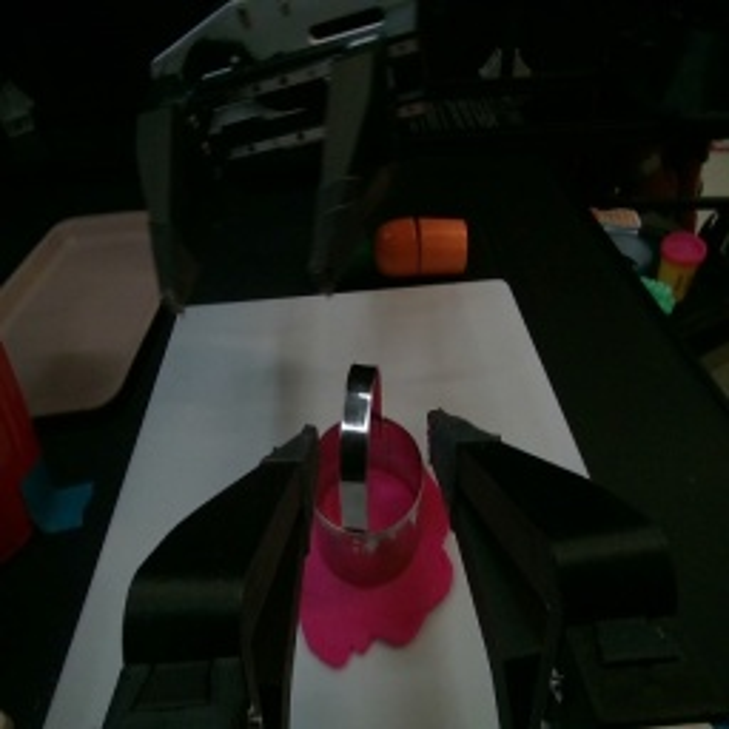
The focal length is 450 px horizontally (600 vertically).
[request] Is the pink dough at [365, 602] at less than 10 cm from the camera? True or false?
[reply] False
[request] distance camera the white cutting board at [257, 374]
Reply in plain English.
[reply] The white cutting board at [257, 374] appears at a camera distance of 30.9 cm.
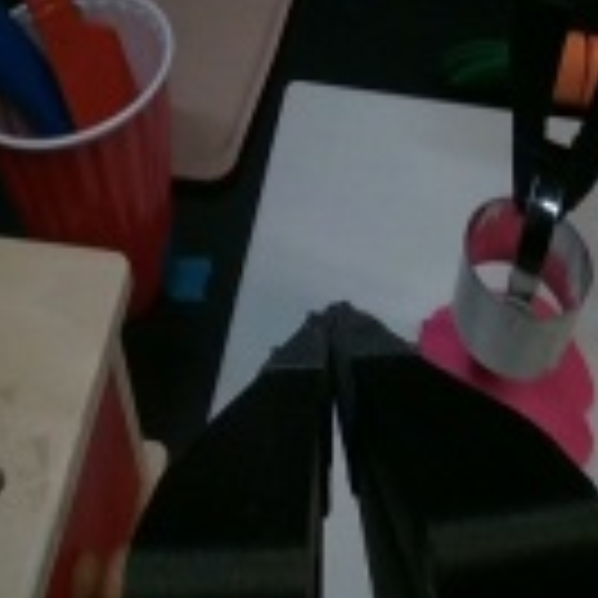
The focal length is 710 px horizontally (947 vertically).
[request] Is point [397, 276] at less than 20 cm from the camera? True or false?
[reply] False
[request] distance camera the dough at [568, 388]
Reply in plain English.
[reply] The dough at [568, 388] appears at a camera distance of 33.8 cm.
